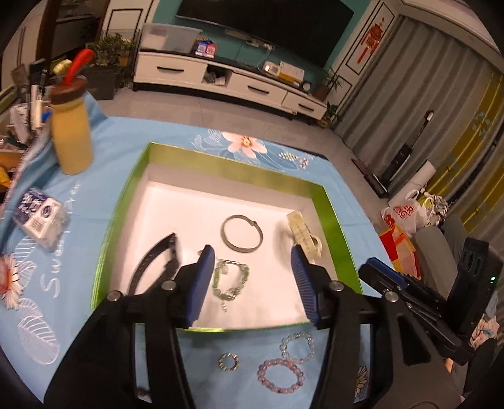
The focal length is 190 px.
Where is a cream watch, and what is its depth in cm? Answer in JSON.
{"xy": [304, 232], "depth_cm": 27.1}
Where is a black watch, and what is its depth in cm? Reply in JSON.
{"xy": [154, 261], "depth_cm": 19.3}
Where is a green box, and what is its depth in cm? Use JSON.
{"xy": [330, 207], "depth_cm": 27.9}
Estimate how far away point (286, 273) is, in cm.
25.5
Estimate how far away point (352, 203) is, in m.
0.47
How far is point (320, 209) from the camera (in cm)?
30.1
